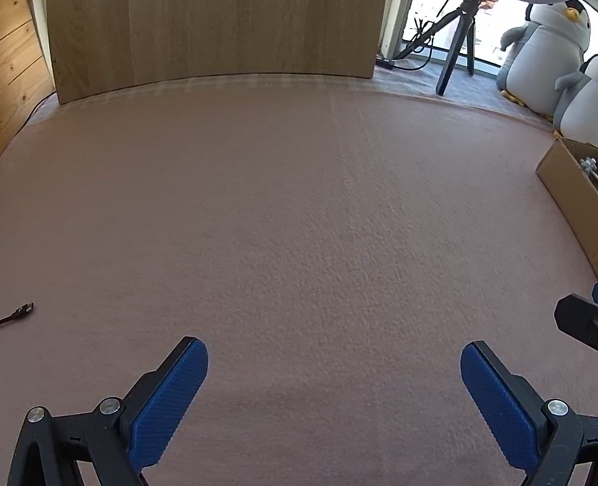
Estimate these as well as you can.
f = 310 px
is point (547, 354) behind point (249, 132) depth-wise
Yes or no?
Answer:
No.
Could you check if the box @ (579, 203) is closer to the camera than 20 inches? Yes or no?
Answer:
Yes.
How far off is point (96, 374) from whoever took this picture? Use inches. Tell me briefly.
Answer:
6.9 inches from the camera.
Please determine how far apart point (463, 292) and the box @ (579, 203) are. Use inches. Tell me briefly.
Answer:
About 8.7 inches, straight-line.
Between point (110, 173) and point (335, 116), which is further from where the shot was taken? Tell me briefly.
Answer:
Probably point (335, 116).
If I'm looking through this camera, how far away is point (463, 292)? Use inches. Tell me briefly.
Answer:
Estimated at 8.8 inches.
